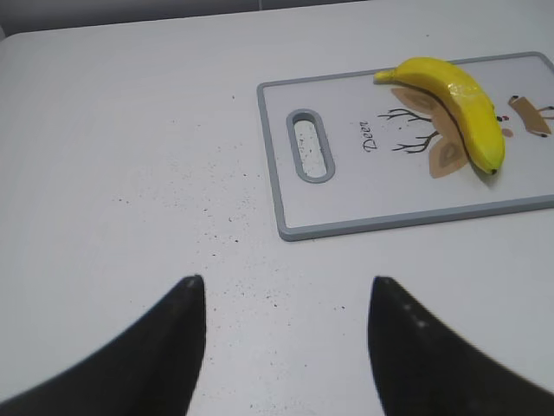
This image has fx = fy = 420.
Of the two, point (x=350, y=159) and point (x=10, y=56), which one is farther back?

point (x=10, y=56)

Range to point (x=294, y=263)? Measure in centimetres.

37.8 cm

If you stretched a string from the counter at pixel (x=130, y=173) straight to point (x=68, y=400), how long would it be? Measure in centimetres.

41.2 cm

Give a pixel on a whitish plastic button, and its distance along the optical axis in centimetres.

There isn't a whitish plastic button in this view.

